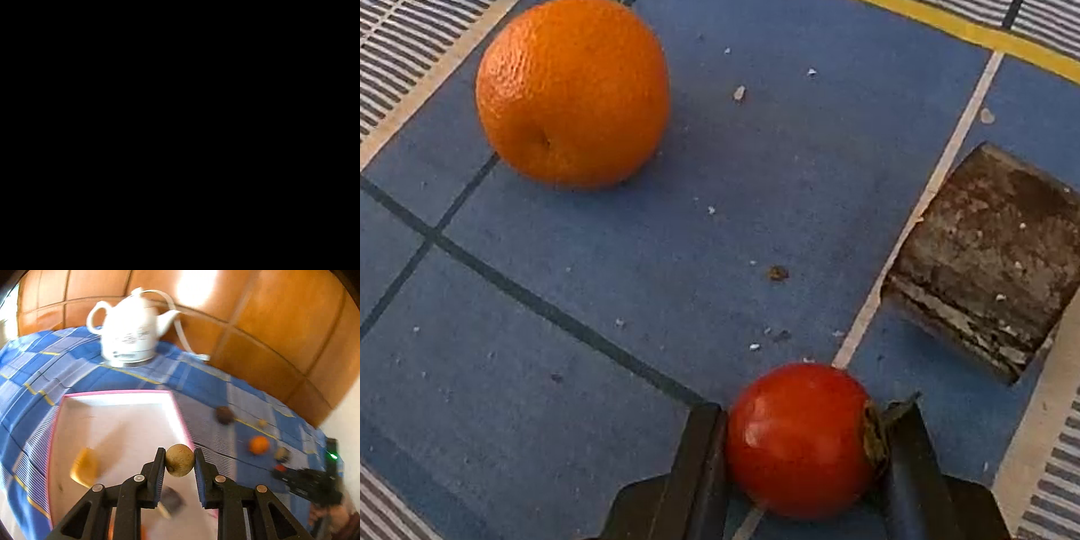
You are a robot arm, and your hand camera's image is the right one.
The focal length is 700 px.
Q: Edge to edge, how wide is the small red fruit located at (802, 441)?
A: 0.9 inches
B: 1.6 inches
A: A: 0.9 inches
